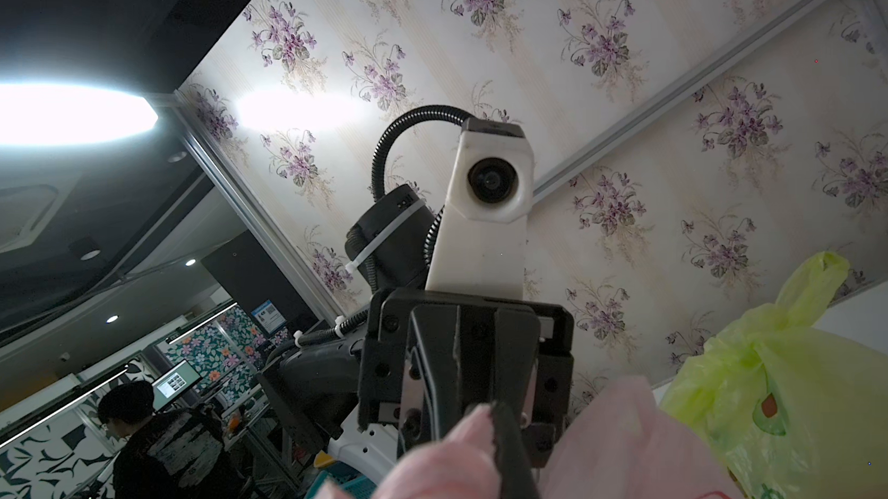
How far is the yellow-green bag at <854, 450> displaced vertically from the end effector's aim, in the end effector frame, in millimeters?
166 mm down

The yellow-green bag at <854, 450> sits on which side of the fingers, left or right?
right

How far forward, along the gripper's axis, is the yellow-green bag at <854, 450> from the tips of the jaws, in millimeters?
about 102 mm

